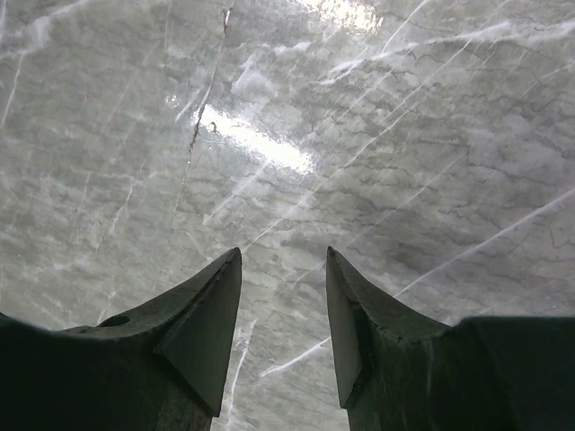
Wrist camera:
Question: hey which is further back, the surface at column 133, row 157 or the surface at column 242, row 78
Answer: the surface at column 133, row 157

Question: How far does the surface at column 390, row 120 lie from the point of view of this shot? Round it.
Answer: 7 inches

Question: nearer the camera? the surface at column 328, row 358 or the surface at column 178, row 299
Answer: the surface at column 178, row 299

Question: Say whether the surface at column 345, row 180 is located less than 4.6 inches from the camera that shot this.
Answer: no

